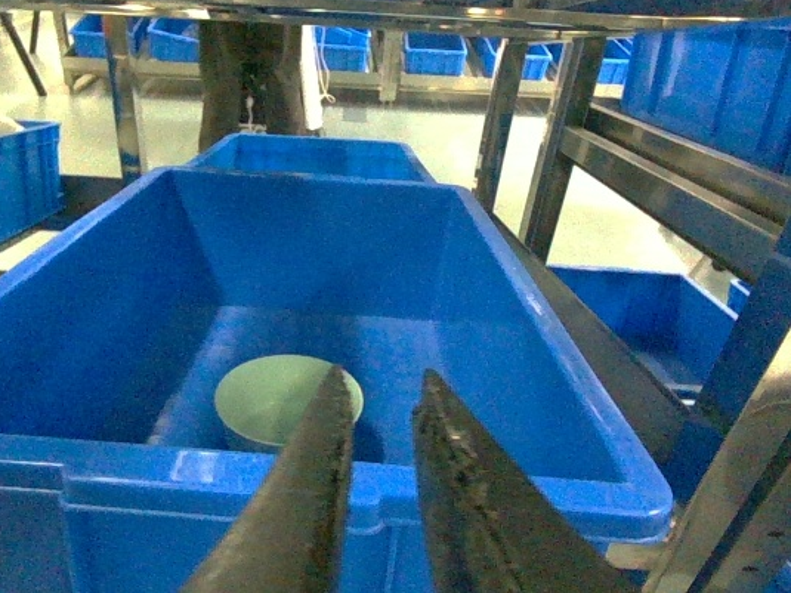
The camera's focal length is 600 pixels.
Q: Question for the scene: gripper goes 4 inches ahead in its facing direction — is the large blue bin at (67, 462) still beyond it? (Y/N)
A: N
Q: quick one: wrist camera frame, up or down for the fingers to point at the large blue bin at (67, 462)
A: down
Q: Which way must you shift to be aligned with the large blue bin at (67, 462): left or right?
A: left
